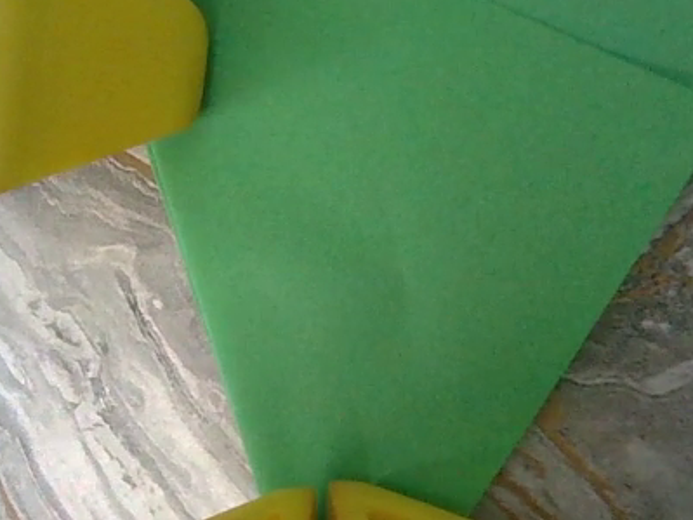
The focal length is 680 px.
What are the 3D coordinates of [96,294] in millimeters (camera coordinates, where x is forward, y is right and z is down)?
(109, -41, 6)

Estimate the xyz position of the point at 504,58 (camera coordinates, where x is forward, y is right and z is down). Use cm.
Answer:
(7.5, 1.7, -2.2)

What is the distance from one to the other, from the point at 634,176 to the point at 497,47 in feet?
0.066

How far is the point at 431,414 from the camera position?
84 mm

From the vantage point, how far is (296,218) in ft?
0.288

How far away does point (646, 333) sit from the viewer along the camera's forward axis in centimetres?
7.3

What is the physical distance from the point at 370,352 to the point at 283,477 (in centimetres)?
2.4

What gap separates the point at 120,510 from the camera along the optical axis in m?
0.114

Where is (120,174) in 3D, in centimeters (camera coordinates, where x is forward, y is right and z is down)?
(10.3, -3.5, -1.3)

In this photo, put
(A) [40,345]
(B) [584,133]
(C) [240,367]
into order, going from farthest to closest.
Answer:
1. (A) [40,345]
2. (C) [240,367]
3. (B) [584,133]

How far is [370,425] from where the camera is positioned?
8.8 centimetres

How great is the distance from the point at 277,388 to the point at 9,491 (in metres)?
0.070

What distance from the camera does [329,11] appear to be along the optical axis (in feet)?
0.272

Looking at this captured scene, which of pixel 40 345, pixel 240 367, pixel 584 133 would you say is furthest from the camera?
pixel 40 345

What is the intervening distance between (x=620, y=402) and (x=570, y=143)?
2.9 cm

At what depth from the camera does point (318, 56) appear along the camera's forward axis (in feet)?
0.276

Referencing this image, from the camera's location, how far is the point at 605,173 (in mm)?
72

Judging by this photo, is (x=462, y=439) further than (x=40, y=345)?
No

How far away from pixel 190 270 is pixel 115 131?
28 mm

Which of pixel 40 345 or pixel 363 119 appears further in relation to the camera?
pixel 40 345

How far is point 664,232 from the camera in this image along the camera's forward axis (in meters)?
0.071

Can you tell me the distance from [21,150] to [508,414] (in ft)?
0.197

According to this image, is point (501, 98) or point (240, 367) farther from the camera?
point (240, 367)
